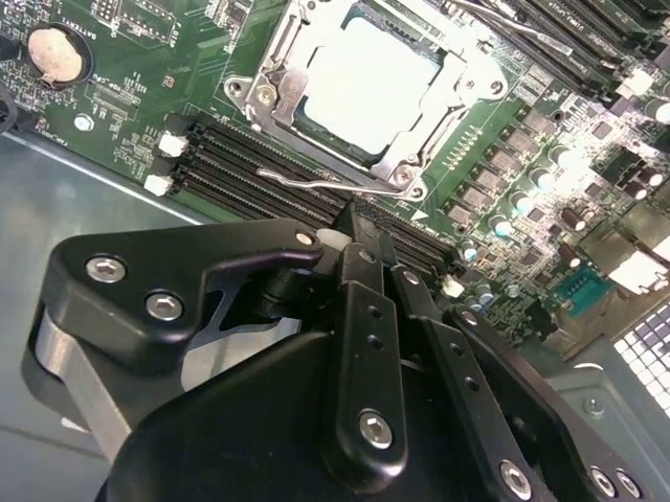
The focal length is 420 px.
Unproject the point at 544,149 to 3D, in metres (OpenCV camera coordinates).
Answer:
(0.098, -0.046, 0.190)

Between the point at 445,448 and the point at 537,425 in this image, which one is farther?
the point at 537,425

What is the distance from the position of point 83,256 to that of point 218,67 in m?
0.125

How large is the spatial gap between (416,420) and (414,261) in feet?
0.478

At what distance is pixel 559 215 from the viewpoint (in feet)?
0.685

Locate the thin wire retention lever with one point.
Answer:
[311,184]

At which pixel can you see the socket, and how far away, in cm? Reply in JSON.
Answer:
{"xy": [361, 99], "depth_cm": 17.1}

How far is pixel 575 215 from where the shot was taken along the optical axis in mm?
201

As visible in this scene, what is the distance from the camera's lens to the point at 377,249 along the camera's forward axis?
0.452ft

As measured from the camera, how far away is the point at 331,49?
0.161m

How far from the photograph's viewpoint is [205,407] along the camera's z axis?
63 mm

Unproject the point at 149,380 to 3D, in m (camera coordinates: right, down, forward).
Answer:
(-0.032, 0.023, 0.070)

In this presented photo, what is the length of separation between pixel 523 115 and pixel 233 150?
0.421 feet

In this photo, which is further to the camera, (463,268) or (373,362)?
(463,268)

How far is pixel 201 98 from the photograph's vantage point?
0.586 ft

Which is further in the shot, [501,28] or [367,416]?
[501,28]

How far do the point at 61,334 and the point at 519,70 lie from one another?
7.23 inches

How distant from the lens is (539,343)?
0.773 feet

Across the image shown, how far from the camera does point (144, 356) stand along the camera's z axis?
0.069m
